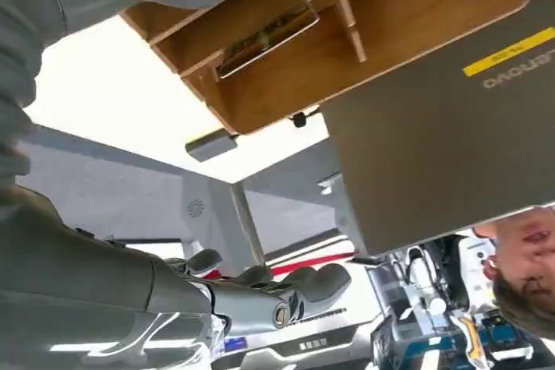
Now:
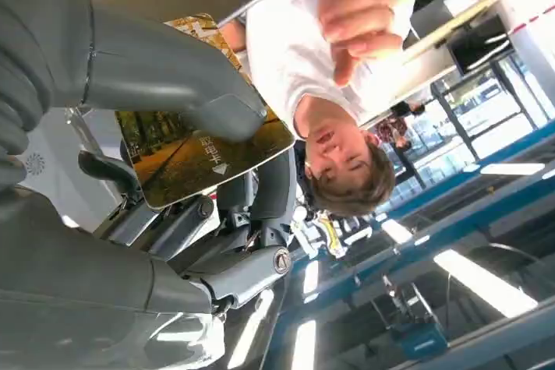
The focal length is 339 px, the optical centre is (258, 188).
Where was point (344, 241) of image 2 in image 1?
[491, 353]
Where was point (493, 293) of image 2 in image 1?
out of view
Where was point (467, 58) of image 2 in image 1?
out of view
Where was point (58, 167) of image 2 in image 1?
[213, 214]
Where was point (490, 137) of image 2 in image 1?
out of view
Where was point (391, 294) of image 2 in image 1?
out of view
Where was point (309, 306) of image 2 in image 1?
out of view
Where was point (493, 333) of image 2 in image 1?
out of view
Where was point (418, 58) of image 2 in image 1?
out of view
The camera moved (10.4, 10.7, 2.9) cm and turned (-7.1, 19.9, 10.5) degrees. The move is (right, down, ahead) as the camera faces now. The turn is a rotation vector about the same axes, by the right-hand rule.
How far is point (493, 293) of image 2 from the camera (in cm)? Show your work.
In image 1: out of view, so can't triangulate
Depth by eye ≈ 225.6 cm
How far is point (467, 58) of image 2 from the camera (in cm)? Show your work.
In image 1: out of view, so can't triangulate
Depth by eye ≈ 254.4 cm
